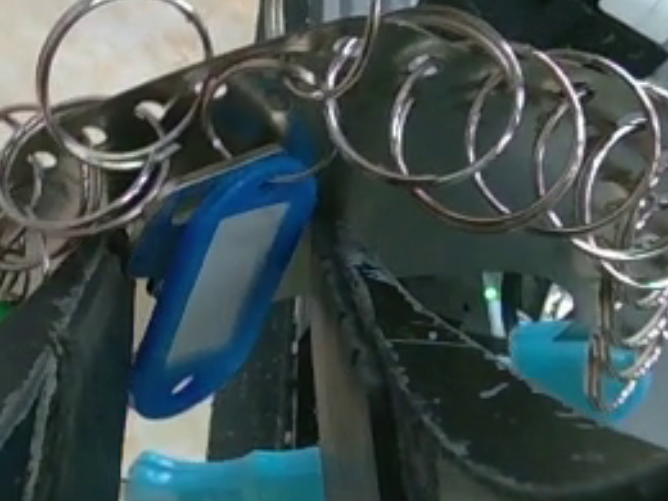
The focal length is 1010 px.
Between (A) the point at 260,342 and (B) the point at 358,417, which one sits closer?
(B) the point at 358,417

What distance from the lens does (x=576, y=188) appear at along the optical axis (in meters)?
0.15

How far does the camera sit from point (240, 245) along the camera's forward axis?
0.448ft

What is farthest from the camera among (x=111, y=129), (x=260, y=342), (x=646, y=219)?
(x=260, y=342)

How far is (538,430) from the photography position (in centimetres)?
8.3

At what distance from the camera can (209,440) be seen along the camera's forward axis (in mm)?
358

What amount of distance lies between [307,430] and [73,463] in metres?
0.30

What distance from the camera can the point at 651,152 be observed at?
0.511ft

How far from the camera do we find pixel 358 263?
13.0cm

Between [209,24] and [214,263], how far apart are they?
402 millimetres

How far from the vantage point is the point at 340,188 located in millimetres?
143

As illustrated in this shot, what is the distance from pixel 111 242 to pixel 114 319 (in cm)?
2.8

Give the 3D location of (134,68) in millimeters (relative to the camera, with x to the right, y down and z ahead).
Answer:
(-93, -85, 457)

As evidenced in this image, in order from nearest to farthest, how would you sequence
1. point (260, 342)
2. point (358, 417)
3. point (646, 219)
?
point (358, 417), point (646, 219), point (260, 342)

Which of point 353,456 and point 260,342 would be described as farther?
point 260,342

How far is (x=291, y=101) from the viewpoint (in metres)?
0.14

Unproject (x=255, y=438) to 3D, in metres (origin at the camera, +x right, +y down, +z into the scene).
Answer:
(-0.029, 0.067, 0.376)

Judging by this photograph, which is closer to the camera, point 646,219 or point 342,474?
point 342,474

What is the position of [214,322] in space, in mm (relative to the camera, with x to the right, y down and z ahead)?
(-17, 10, 140)

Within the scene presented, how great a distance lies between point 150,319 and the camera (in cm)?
13.7

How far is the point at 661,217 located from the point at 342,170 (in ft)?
0.17

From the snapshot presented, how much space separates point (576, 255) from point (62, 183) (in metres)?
0.08
